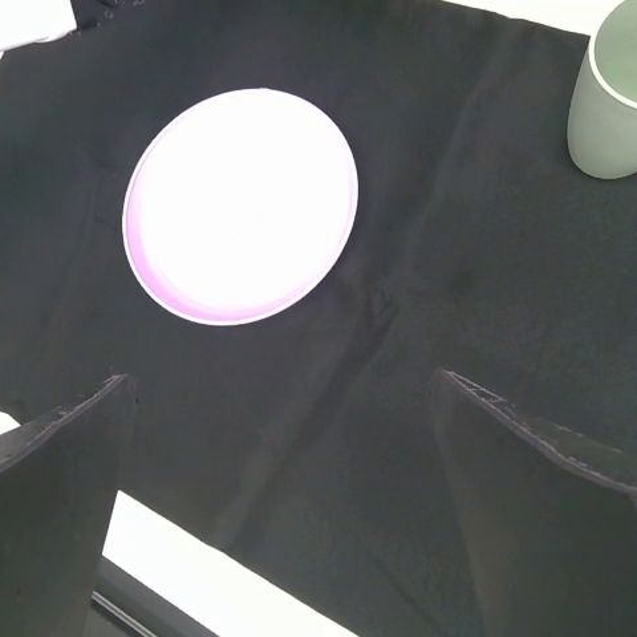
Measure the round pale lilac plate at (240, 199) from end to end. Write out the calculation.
True span: about 19.7 cm
Edges: (151, 295), (328, 118)
Apparent span = sqrt((328 - 151)^2 + (295 - 118)^2) = 250 px
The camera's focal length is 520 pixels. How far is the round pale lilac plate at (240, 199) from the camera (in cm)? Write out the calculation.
Depth = focal length * true span / apparent span = 520 * 19.7 / 250 = 41.0 cm
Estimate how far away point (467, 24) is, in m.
0.407
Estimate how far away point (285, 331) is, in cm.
40.1
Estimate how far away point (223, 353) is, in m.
0.412
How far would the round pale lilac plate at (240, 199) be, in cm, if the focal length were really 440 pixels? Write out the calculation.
Depth = focal length * true span / apparent span = 440 * 19.7 / 250 = 34.7 cm
